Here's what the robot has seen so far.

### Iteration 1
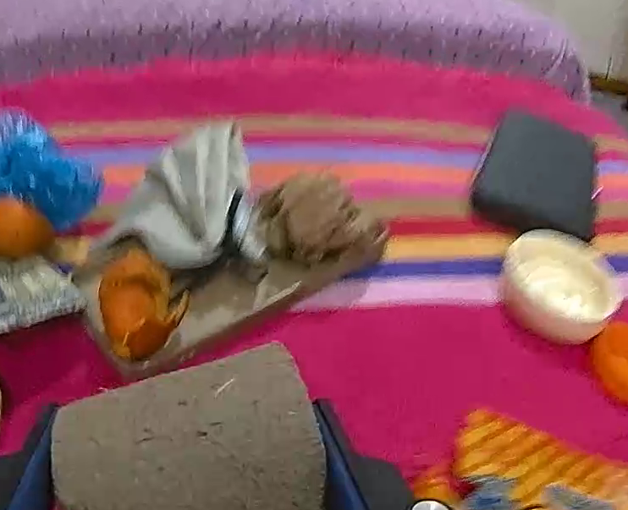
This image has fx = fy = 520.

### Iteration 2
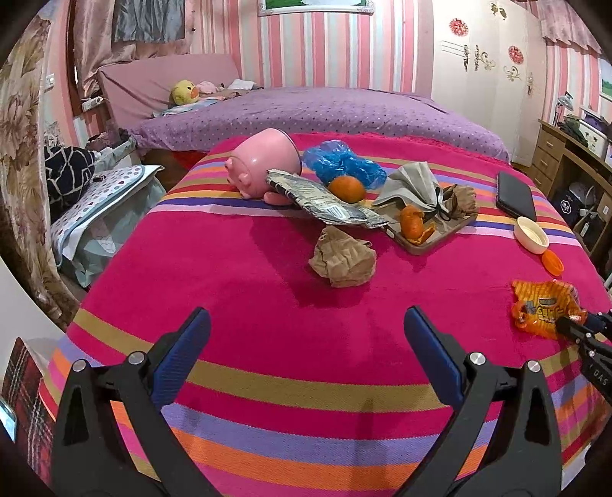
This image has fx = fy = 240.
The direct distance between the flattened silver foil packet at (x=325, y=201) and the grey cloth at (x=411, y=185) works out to 11.8 centimeters.

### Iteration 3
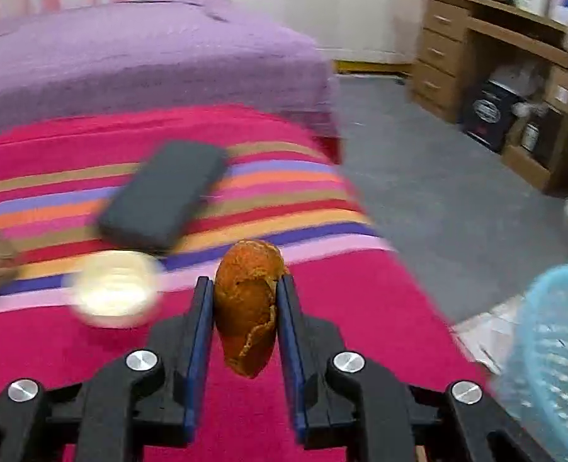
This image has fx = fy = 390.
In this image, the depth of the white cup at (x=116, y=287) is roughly 24.4 centimeters.

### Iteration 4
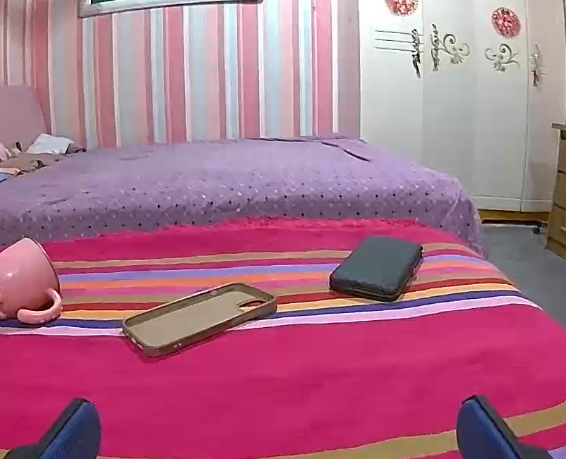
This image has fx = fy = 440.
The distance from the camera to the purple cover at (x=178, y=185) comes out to 125.3 centimeters.
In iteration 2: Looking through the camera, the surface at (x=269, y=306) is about 16.7 centimeters away.
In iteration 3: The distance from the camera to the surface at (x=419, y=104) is 218.0 centimeters.
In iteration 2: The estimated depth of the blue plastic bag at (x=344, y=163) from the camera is 25.5 centimeters.
